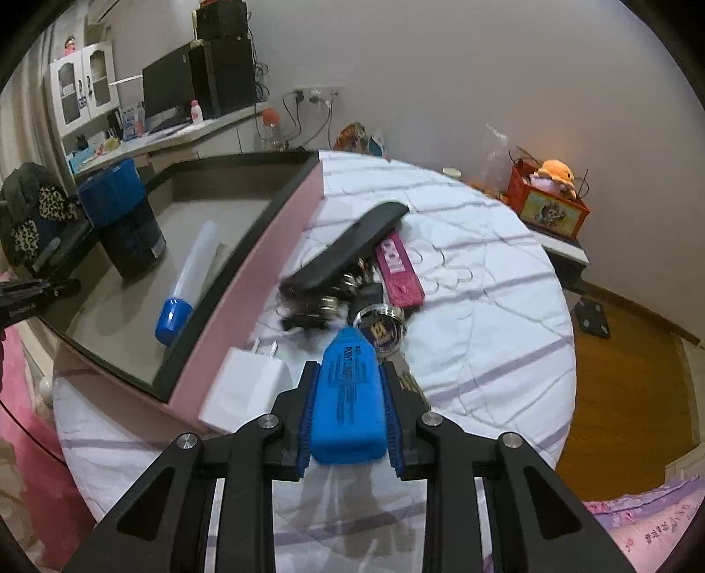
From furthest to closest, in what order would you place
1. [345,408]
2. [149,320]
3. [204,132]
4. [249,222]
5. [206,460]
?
[204,132] → [249,222] → [149,320] → [345,408] → [206,460]

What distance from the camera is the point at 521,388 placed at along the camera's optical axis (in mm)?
144

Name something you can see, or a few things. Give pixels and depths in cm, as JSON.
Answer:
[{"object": "black case", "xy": [348, 245], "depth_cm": 21.2}, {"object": "white charger", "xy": [247, 390], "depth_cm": 13.3}, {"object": "white striped cover", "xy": [485, 282], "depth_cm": 20.9}, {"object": "blue highlighter", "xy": [348, 401], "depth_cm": 9.2}, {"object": "red toy box", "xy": [547, 207], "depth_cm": 78.0}, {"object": "pink key strap", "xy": [399, 269], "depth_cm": 21.1}]

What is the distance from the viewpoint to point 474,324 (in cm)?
18.1

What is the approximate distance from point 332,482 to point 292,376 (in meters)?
0.07

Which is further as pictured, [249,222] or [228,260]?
[249,222]

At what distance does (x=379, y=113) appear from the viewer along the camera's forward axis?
942 millimetres

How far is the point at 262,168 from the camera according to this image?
29.0 centimetres

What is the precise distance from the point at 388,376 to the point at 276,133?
1224mm

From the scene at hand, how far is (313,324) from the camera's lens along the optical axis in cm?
18.1

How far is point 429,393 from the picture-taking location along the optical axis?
14.8 cm

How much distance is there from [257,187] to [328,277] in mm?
200

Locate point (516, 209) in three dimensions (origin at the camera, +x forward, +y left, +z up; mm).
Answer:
(866, -656, 360)

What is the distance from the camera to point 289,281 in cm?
19.5

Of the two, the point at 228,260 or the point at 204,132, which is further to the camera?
the point at 204,132

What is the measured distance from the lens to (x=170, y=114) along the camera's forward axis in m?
1.08

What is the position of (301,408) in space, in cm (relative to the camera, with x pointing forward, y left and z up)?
(8.5, 1.5, -3.6)

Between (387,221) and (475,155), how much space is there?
40.21 inches
